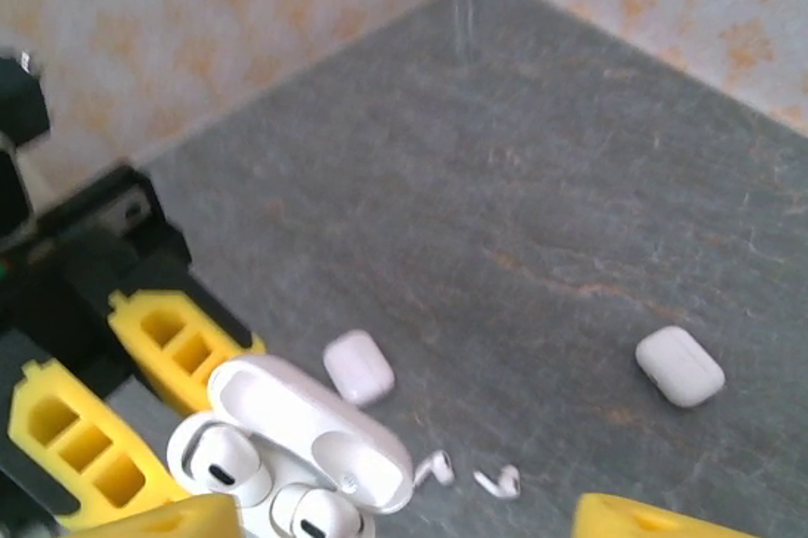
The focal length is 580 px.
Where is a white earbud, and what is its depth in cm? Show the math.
Position in the image: (507, 488)
Edges: (477, 481), (519, 481)
Size in pixels = 519 - 477 = 42 px
True size ≈ 2.9 cm
Distance = focal length * true size / size in pixels = 580 * 2.9 / 42 = 40.0 cm
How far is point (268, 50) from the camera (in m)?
0.759
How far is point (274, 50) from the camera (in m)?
0.763
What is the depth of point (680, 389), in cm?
41.3
